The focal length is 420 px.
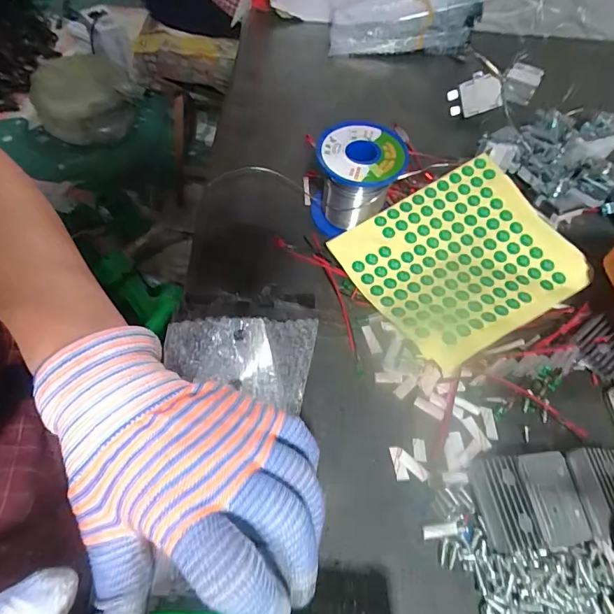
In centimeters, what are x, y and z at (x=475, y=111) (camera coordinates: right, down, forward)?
(17.0, -19.6, 42.1)

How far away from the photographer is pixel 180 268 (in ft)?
3.15

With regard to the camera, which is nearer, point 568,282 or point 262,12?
point 568,282

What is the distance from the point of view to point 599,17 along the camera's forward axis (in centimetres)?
52.1

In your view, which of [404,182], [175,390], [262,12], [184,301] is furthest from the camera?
[262,12]

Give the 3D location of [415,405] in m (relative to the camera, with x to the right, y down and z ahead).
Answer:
(0.068, 0.062, 0.264)

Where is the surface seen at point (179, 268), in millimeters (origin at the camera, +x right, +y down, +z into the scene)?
(-292, -89, 960)

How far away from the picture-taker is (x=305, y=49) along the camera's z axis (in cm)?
49.9

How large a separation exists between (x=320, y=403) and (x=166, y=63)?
1.10m

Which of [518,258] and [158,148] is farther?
[158,148]

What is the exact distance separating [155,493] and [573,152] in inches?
16.62

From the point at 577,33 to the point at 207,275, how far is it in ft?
1.88

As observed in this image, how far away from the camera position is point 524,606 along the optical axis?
0.693 ft

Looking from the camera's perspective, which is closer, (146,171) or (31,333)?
(31,333)

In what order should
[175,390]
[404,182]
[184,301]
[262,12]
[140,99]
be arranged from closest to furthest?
[175,390], [184,301], [404,182], [262,12], [140,99]

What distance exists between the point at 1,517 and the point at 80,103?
1.58m

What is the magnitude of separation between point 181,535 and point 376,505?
12.1 cm

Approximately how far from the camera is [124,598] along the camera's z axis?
178 mm

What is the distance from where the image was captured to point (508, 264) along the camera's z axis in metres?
0.32

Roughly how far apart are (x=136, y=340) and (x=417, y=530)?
0.595 feet

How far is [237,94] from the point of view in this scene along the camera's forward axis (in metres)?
0.44

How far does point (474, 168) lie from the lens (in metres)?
0.34

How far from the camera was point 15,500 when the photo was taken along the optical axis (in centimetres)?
26.3
